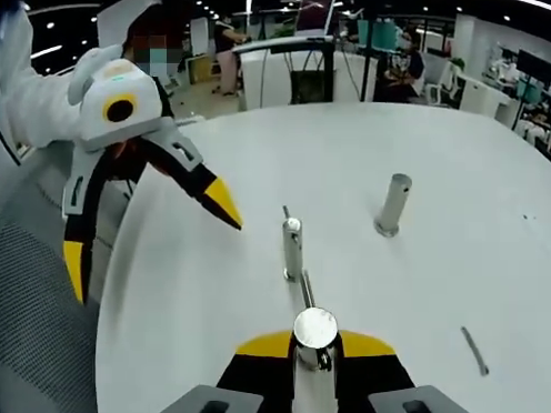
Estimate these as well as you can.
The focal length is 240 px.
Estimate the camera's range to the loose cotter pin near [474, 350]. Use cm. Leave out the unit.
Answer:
11.4
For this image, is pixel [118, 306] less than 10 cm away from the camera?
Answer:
No
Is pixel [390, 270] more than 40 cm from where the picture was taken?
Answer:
No
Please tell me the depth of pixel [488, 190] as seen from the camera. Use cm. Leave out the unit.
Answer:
26.6
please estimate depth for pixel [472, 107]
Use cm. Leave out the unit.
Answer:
205.5
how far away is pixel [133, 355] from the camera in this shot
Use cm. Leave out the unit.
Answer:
14.4
